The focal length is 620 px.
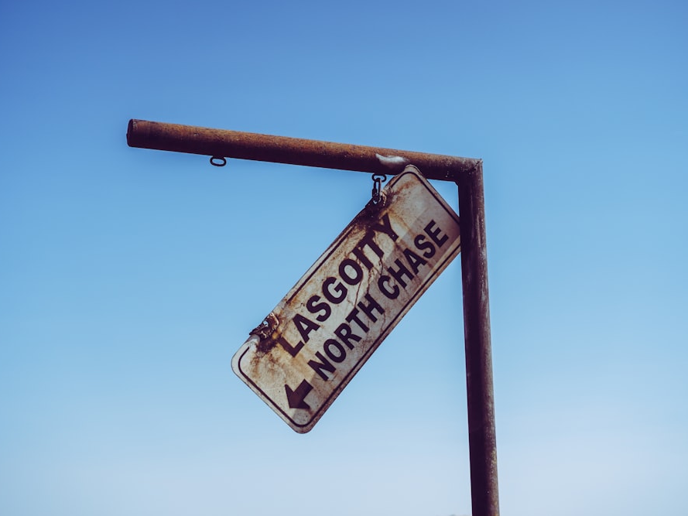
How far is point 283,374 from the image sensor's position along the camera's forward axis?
7.38 ft

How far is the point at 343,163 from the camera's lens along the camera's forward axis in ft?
7.97

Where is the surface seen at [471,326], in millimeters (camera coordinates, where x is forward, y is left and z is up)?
(2381, -489, -264)

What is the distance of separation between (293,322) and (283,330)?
0.16 feet

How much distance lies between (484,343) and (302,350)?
2.26 feet

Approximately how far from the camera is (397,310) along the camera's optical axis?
2.38 metres

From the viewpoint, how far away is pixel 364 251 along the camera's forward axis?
2.39 m

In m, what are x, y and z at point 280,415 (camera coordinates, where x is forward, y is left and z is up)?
(2.23, 0.23, -0.56)

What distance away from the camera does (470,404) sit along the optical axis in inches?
91.8

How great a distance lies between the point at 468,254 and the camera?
7.97 feet

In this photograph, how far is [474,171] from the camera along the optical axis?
2.54 meters

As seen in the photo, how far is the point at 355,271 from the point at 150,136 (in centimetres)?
89

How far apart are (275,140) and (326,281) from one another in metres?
0.56

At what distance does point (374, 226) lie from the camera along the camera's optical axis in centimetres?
242

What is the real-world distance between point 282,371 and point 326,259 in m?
0.45

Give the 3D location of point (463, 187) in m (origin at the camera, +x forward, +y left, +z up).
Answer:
(2.53, -0.49, 0.29)

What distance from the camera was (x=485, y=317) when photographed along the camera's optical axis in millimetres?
2386

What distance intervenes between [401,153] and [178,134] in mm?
869
